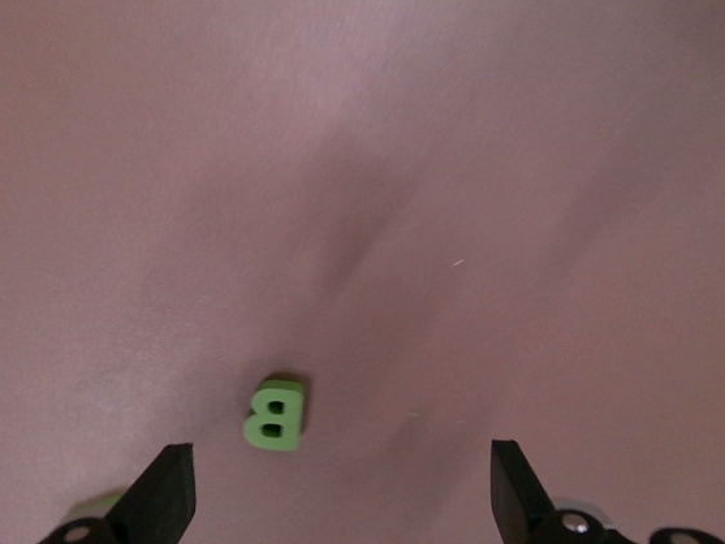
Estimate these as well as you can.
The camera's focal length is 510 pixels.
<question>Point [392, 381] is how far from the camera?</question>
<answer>23.0 centimetres</answer>
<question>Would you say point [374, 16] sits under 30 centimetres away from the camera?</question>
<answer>yes</answer>
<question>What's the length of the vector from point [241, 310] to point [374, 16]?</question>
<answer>13.1 centimetres</answer>
